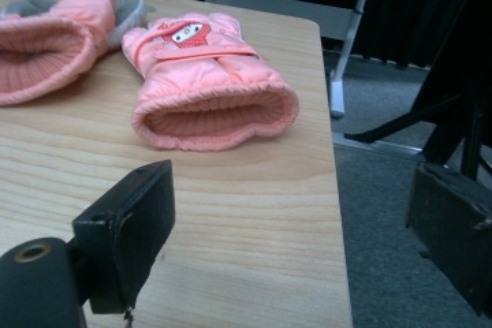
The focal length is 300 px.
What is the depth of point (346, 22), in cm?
149.5
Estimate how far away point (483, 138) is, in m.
1.112
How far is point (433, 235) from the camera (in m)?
0.082
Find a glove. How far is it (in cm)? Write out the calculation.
Pixel: (215, 99)
Opposite edges: (141, 89), (277, 73)
Apparent span = sqrt((277 - 141)**2 + (89 - 73)**2) = 137 px
Real span ~ 8.0 cm
Depth = focal length * real span / apparent span = 300 * 8.0 / 137 = 17.5 cm
